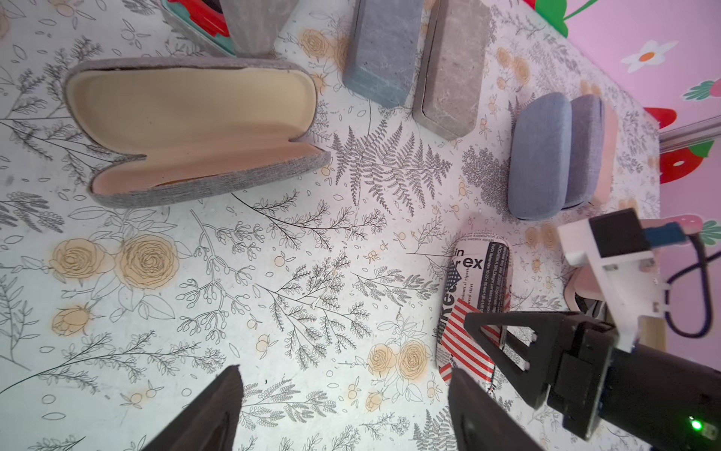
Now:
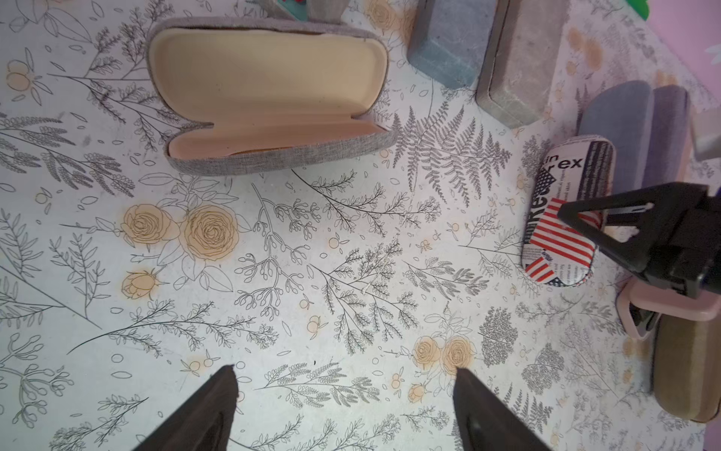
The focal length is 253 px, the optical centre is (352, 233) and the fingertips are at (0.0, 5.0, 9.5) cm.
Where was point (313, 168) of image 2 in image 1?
[254, 190]
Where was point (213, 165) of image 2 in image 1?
[136, 198]
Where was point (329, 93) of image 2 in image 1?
[264, 120]
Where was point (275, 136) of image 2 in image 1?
[208, 163]
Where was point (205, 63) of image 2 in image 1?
[129, 100]
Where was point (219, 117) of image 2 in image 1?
[152, 149]
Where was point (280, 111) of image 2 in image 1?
[216, 139]
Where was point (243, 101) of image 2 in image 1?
[176, 132]
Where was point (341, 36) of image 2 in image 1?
[263, 69]
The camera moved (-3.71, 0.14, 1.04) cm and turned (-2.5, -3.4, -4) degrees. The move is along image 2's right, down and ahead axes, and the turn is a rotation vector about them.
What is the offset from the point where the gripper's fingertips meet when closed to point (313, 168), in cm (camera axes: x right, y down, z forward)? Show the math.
Same point in image 1: (254, 190)
Lens distortion: small
With the camera's turn undone = (254, 190) rotated by (2.5, 3.4, 4) degrees = (274, 173)
Parallax in x = 274 - 313 = -39 px
Pixels from centre = 274 - 352 = -78 px
Depth = (focal length * move right - pixels from centre * move ahead) / parallax = (253 * (-3.71) - (-78) * 1.04) / (-39) = (-938.63 - (-81.12)) / (-39) = -857.51 / (-39) = 22.0 cm
Right of the camera ≈ -3.4 cm
Down from the camera ≈ -5.3 cm
From the fingertips = (right, down, depth) - fingertips = (-3.4, -5.3, 22.0) - (0.0, 5.0, 9.5) = (-3.4, -10.3, 12.5) cm
Is that point where the fingertips would close? no
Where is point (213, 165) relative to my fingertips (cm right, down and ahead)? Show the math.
Same point in image 1: (136, 198)
Lens distortion: small
With the camera's turn undone = (136, 198) rotated by (2.5, 3.4, 4) degrees = (162, 175)
Parallax in x = 162 - 213 = -51 px
Pixels from centre = 162 - 352 = -190 px
Depth = (focal length * move right - pixels from centre * move ahead) / parallax = (253 * (-3.71) - (-190) * 1.04) / (-51) = (-938.63 - (-197.6)) / (-51) = -741.03 / (-51) = 14.5 cm
Right of the camera ≈ -8.0 cm
Down from the camera ≈ -3.6 cm
From the fingertips = (right, down, depth) - fingertips = (-8.0, -3.6, 14.5) - (0.0, 5.0, 9.5) = (-8.0, -8.6, 5.0) cm
Is that point where the fingertips would close? no
